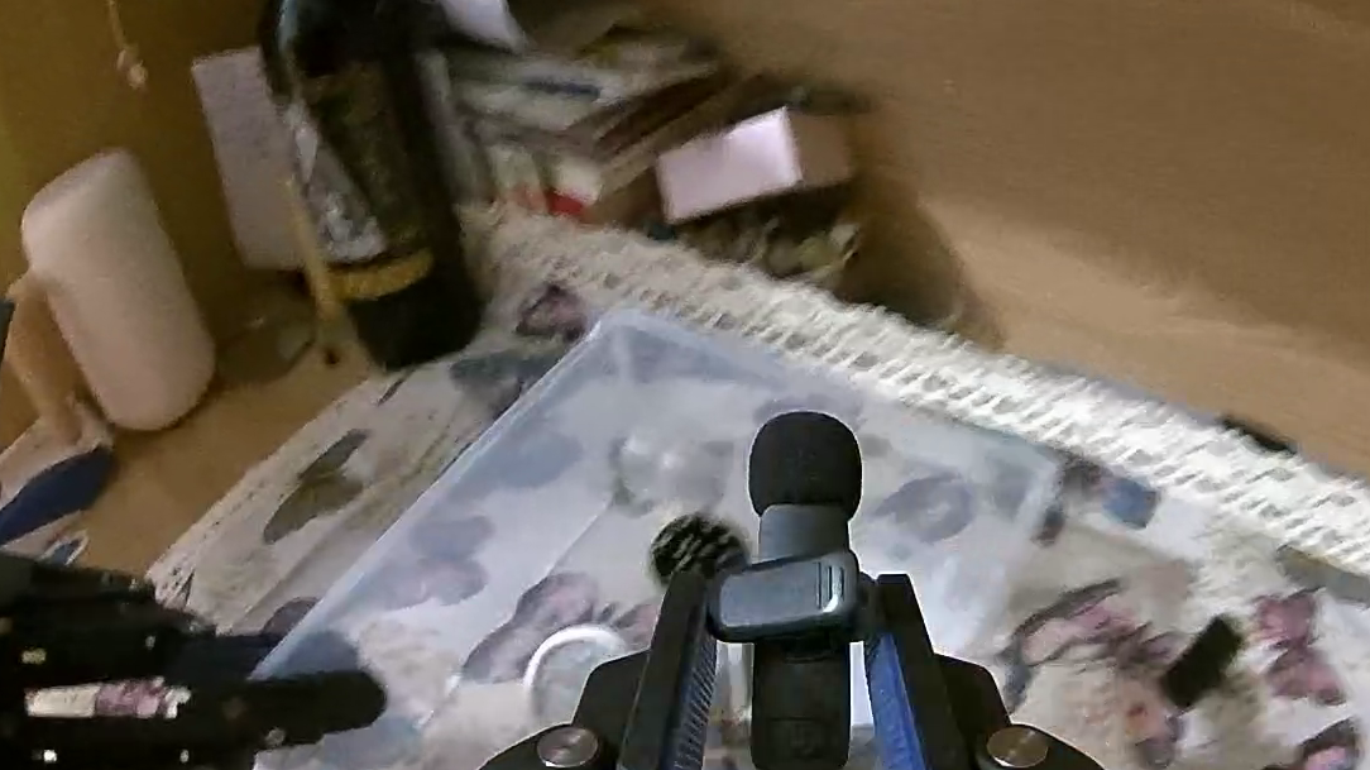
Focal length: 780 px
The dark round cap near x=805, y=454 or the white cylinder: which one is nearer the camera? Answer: Pretty sure it's the dark round cap.
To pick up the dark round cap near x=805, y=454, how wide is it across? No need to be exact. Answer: Around 2 cm, I'd say.
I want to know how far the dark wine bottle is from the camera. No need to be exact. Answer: Approximately 30 cm.
